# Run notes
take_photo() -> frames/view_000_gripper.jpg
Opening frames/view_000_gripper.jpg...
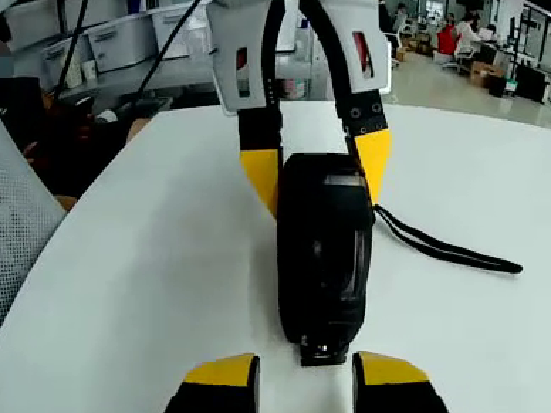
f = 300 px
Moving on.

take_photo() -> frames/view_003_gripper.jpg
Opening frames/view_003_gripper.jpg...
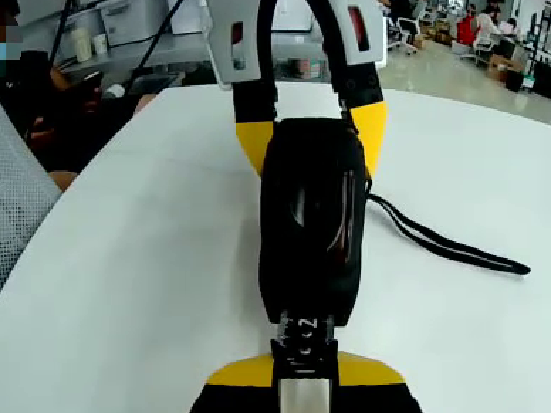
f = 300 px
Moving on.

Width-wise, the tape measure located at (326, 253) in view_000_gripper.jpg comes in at 4 cm.
